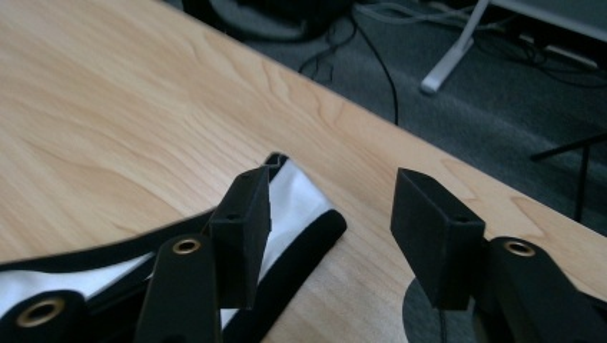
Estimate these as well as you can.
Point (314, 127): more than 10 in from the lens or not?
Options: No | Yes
No
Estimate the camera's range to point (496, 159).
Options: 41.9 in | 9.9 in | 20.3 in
41.9 in
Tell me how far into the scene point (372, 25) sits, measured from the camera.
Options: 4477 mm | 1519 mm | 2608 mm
1519 mm
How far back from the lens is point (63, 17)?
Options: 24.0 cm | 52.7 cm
24.0 cm
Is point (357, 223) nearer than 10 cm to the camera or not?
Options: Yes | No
No
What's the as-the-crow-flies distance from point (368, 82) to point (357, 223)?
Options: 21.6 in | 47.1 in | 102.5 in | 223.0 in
47.1 in
